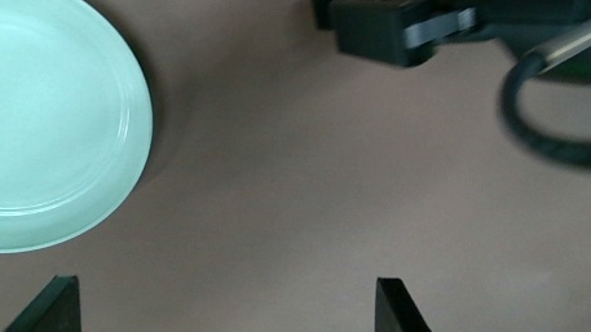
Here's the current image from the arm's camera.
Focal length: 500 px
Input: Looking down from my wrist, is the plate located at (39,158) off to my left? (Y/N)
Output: Y
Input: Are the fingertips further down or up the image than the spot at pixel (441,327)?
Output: up
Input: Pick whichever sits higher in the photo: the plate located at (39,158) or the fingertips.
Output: the plate located at (39,158)
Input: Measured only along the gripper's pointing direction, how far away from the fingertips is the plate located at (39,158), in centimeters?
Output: 18.7 cm
